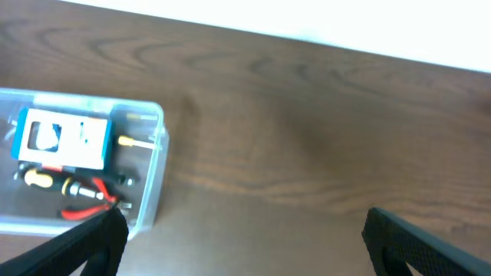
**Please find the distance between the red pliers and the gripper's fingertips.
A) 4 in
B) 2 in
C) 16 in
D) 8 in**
C)

